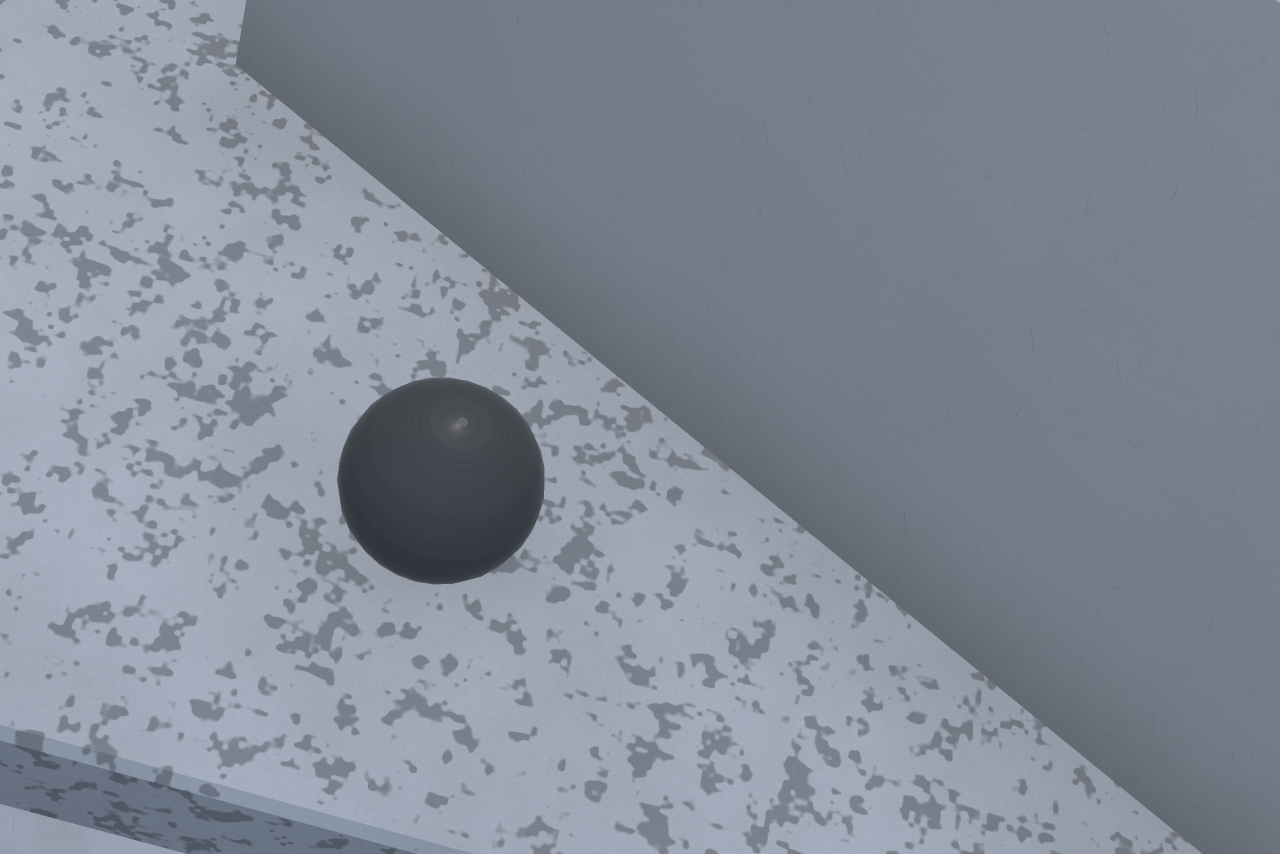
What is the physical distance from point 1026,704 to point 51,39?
0.26 metres

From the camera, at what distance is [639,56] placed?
15.69 inches

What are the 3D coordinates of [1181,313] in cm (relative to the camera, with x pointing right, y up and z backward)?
(9.1, 1.9, -35.4)

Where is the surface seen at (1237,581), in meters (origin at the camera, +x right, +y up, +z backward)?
(0.108, -0.028, -0.380)

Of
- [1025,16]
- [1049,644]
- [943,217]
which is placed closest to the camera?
[1025,16]

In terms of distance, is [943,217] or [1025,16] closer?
[1025,16]

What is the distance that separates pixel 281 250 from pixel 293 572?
81 mm

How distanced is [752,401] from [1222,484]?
10.4 cm

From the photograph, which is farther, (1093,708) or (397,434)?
(1093,708)

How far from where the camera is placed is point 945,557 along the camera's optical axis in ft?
1.39

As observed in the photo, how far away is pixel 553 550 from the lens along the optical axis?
0.43m

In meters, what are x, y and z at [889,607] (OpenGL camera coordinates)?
(0.052, -0.038, -0.441)

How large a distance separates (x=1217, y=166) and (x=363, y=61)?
0.638 feet

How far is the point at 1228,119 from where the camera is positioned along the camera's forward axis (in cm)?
32.7

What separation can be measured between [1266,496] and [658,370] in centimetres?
13.6

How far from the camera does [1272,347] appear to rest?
34.6 centimetres

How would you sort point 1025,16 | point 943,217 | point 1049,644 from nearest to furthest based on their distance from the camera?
point 1025,16, point 943,217, point 1049,644

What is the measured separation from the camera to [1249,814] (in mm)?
412

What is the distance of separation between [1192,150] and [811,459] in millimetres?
123

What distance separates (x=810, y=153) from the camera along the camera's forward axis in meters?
0.39

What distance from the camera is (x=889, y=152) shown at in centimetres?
37.4

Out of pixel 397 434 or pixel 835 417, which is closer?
pixel 397 434

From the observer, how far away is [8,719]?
37.4 centimetres
